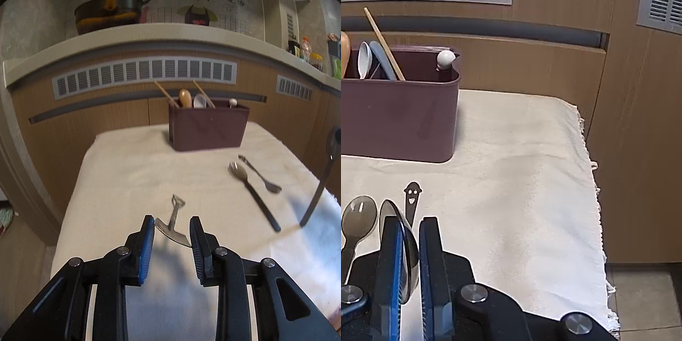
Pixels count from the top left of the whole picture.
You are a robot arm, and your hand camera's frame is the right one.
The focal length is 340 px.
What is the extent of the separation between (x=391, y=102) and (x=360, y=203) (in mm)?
108

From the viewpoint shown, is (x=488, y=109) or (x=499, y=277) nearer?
(x=499, y=277)

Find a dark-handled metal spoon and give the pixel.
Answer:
[410,249]

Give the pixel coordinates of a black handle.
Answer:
[343, 263]

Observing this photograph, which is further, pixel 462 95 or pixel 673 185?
pixel 673 185

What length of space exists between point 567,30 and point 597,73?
0.08 m

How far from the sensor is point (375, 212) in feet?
1.01

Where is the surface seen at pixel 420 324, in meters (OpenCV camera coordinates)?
(-0.062, 0.120, 0.239)

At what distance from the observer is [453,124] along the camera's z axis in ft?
1.19

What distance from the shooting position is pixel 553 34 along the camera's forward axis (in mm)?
480

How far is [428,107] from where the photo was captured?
1.092 ft

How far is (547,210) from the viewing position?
339 mm

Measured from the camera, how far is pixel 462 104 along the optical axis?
48.6 cm

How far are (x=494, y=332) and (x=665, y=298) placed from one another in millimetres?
998

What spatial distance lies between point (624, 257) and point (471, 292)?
0.82 m

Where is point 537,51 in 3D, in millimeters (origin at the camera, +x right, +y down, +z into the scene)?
(45, -173, 489)

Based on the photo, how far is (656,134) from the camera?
23.01 inches

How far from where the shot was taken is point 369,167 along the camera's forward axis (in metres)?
0.36

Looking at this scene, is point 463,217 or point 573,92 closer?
point 463,217
